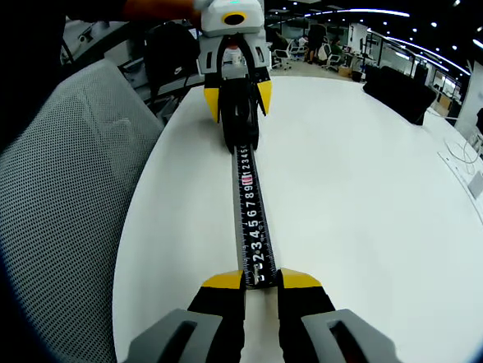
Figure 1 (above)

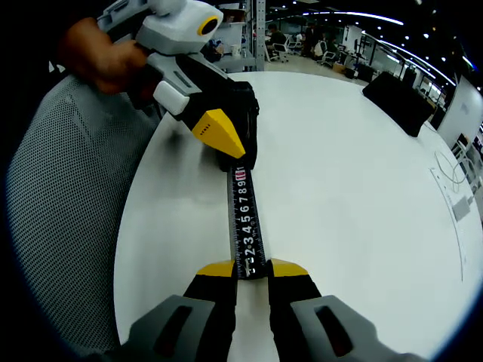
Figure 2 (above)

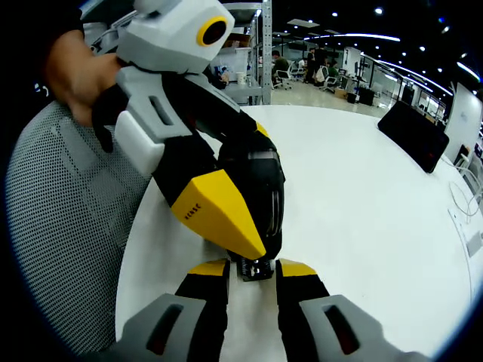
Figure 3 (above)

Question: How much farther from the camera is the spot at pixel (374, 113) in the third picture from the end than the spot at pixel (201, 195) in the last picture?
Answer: 24.1 centimetres

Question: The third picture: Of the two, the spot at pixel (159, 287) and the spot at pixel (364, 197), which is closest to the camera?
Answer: the spot at pixel (159, 287)

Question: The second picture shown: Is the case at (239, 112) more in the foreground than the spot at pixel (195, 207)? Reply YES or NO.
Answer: YES

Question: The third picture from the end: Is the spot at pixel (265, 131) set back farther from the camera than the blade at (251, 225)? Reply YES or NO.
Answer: YES

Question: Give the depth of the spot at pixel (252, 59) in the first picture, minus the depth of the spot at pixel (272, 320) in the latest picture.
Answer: 10.2 centimetres

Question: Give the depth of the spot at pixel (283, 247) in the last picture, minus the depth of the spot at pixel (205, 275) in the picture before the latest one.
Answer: 6.0 centimetres

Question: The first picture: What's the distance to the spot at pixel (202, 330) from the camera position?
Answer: roughly 4.5 centimetres

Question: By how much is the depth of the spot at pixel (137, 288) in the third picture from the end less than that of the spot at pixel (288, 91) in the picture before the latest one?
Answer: 20.0 centimetres

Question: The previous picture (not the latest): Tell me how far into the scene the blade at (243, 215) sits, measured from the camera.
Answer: roughly 13.6 centimetres

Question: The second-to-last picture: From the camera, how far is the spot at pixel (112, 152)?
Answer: roughly 16.9 centimetres

